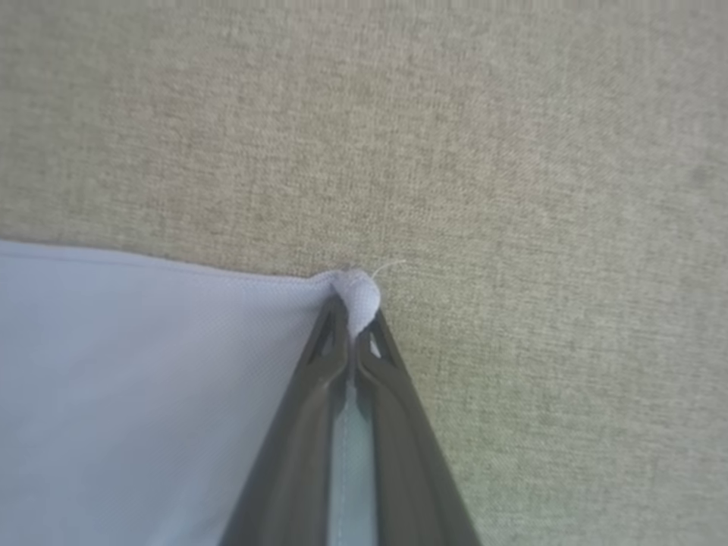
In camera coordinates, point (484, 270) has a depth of ten centimetres.
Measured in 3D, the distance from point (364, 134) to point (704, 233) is ten centimetres.
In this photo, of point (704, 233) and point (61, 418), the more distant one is point (704, 233).
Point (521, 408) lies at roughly ten centimetres from the camera.
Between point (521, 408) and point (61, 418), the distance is twelve centimetres.
